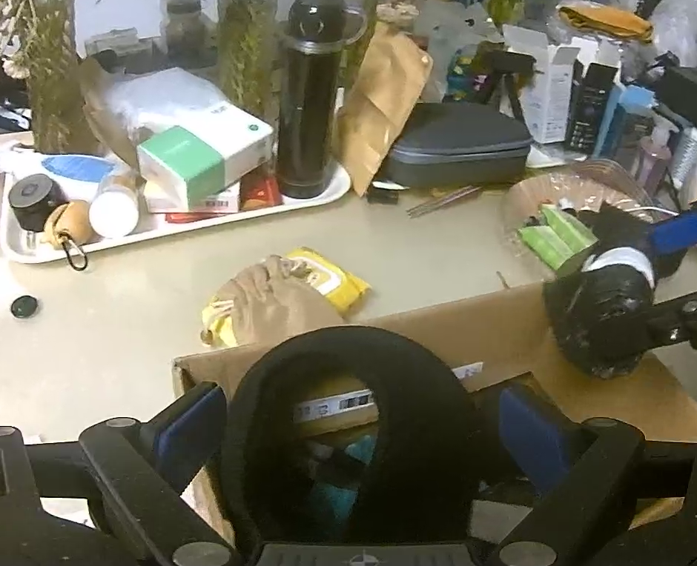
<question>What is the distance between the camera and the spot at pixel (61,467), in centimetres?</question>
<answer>8</answer>
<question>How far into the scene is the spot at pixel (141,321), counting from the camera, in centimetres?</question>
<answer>50</answer>
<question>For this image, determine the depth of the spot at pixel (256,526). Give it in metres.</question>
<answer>0.21</answer>
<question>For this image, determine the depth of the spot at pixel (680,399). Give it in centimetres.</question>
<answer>28</answer>
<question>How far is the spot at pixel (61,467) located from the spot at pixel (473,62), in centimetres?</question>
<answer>85</answer>
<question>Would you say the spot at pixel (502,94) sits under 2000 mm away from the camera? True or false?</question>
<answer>true</answer>
